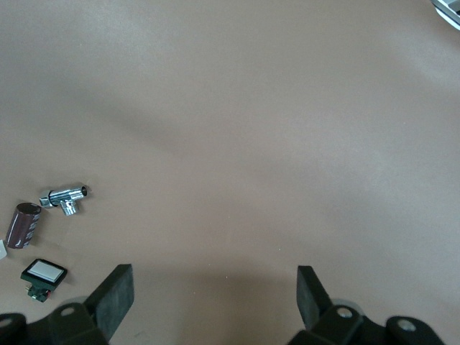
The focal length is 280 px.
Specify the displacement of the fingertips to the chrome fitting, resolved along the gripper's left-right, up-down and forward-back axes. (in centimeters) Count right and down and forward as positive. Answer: (-22.2, -1.2, 22.1)
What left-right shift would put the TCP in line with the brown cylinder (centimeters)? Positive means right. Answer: -27.6
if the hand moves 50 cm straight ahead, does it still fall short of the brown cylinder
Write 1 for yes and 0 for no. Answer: 0
